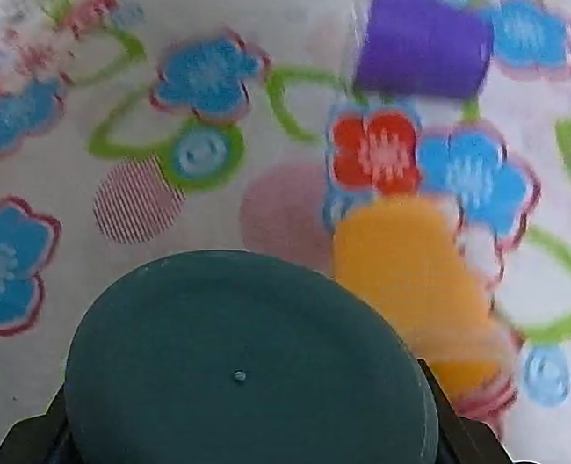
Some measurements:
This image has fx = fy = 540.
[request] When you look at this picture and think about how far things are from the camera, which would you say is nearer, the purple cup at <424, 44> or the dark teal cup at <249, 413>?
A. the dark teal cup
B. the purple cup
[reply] A. the dark teal cup
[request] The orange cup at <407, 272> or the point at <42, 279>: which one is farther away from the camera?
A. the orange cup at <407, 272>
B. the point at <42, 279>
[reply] B. the point at <42, 279>
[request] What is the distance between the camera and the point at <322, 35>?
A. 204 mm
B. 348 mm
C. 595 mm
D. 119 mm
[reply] B. 348 mm
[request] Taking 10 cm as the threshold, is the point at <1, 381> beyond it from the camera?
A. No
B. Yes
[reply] B. Yes
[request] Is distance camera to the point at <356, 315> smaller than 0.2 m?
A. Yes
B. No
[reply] A. Yes
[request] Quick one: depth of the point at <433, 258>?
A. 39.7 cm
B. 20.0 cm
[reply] B. 20.0 cm
